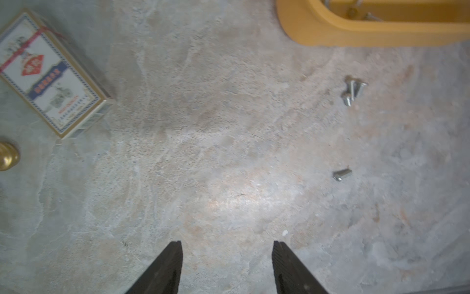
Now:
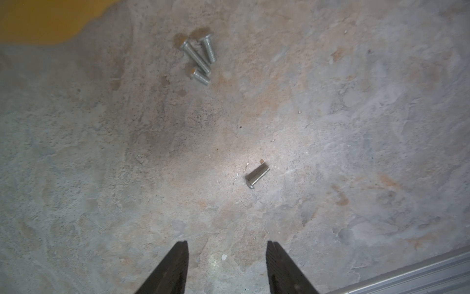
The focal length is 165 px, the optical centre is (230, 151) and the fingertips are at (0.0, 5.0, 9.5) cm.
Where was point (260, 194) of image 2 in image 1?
[335, 189]
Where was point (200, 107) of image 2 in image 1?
[335, 115]
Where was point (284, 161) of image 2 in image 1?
[358, 172]
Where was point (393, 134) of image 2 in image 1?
[415, 184]
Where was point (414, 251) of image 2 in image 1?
[400, 281]
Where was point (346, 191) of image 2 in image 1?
[381, 212]
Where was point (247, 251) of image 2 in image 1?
[303, 235]
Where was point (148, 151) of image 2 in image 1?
[292, 125]
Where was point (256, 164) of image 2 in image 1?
[344, 167]
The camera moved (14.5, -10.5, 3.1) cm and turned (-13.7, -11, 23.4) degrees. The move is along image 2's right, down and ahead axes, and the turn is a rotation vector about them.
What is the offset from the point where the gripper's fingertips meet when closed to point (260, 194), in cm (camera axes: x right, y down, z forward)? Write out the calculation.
Match in image 1: (335, 189)
Lens distortion: small
With the camera's turn undone = (335, 189) rotated by (13.7, 11, -23.4) degrees = (386, 93)
Disparity in x = 386 - 260 = 126 px
Pixels from centre = 386 - 230 = 156 px
Depth = (focal length * move right - pixels from centre * move ahead) / disparity = (165 * 14.5 - 156 * 3.1) / 126 = (2392.5 - 483.6) / 126 = 1908.9 / 126 = 15.2 cm
Right of the camera: about 2.8 cm
Down from the camera: about 3.6 cm
Offset = (right, down, depth) - fingertips = (2.8, 3.6, 15.2) - (0.0, 5.0, 9.5) = (2.8, -1.4, 5.7) cm
Between the fingers? no
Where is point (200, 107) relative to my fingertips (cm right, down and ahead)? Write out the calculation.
Match in image 1: (335, 115)
Lens distortion: small
With the camera's turn undone = (335, 115) rotated by (13.7, 11, -23.4) degrees = (363, 1)
Disparity in x = 363 - 200 = 163 px
Pixels from centre = 363 - 230 = 133 px
Depth = (focal length * move right - pixels from centre * move ahead) / disparity = (165 * 14.5 - 133 * 3.1) / 163 = (2392.5 - 412.3) / 163 = 1980.2 / 163 = 12.1 cm
Right of the camera: about -2.2 cm
Down from the camera: about -3.0 cm
Offset = (right, down, depth) - fingertips = (-2.2, -3.0, 12.1) - (0.0, 5.0, 9.5) = (-2.2, -8.0, 2.6) cm
Between the fingers? no
